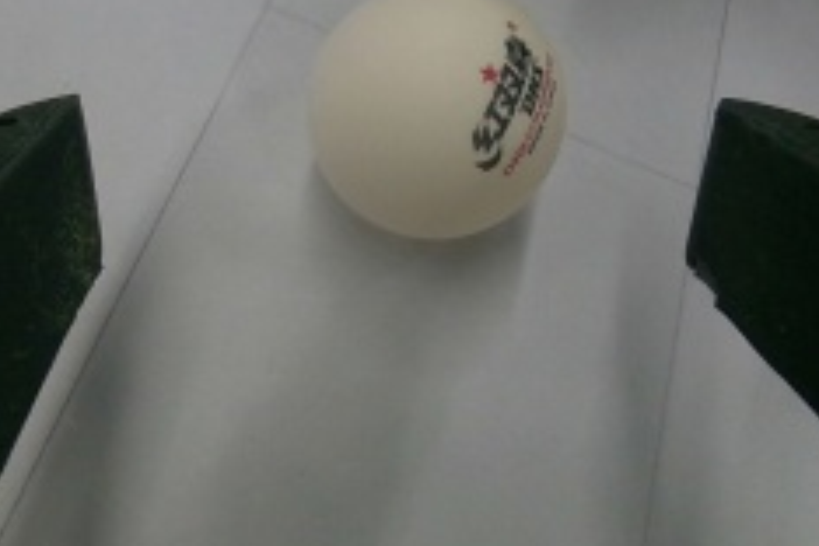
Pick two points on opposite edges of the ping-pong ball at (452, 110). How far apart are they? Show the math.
Physical size ≈ 3.6 cm
Edges: (313, 110), (565, 110)
Apparent size = 565 - 313 = 252 px
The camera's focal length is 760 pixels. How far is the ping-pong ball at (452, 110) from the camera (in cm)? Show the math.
Depth = focal length * physical size / apparent size = 760 * 3.6 / 252 = 10.9 cm
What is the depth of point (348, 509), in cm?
11.4
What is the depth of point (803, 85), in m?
0.166
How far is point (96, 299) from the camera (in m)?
0.118
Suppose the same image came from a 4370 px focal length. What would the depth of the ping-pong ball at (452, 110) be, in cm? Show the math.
Depth = focal length * physical size / apparent size = 4370 * 3.6 / 252 = 62.4 cm
